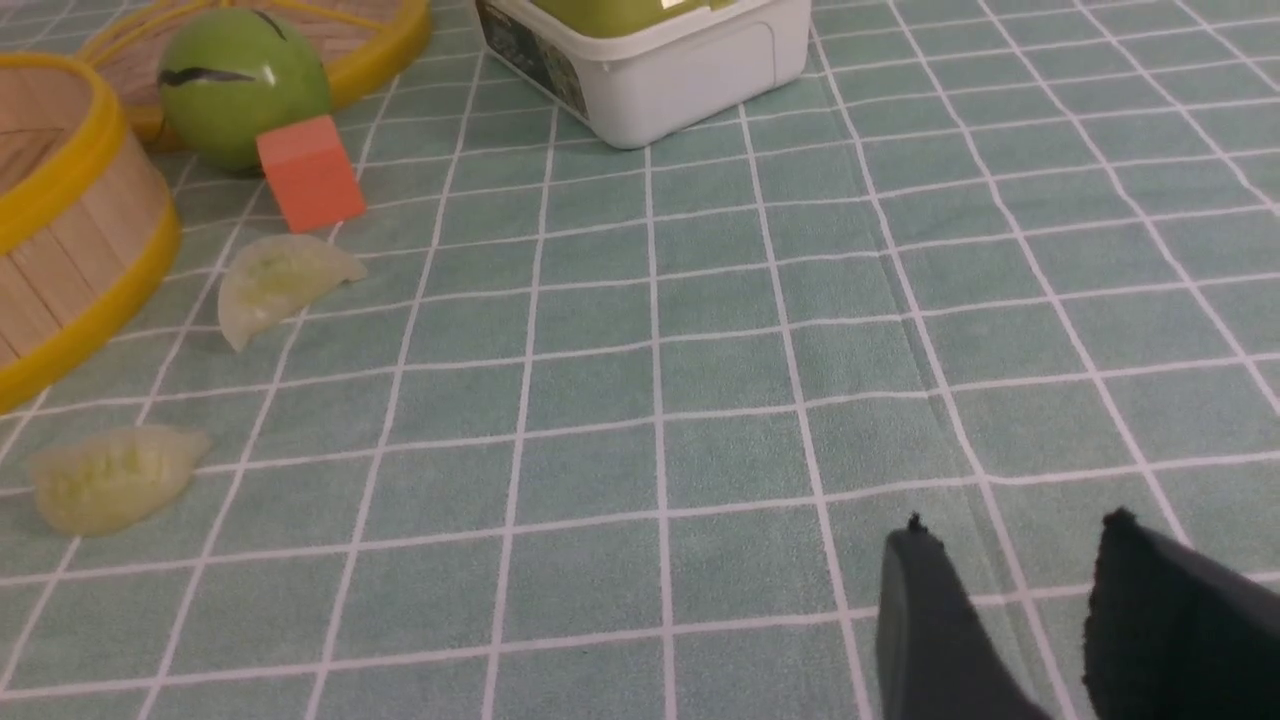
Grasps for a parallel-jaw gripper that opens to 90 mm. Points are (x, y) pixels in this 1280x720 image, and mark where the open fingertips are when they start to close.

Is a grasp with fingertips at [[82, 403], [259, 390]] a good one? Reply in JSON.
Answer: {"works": false, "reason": "misses"}

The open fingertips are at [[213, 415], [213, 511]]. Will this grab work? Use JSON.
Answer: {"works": false, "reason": "slips"}

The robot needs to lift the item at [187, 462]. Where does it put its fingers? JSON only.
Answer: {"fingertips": [[80, 560], [155, 418]]}

